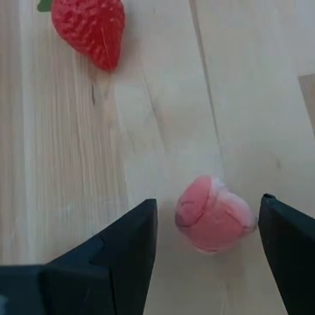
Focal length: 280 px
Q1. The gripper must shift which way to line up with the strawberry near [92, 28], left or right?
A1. That's left.

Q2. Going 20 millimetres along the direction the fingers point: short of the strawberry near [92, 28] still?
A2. Yes.

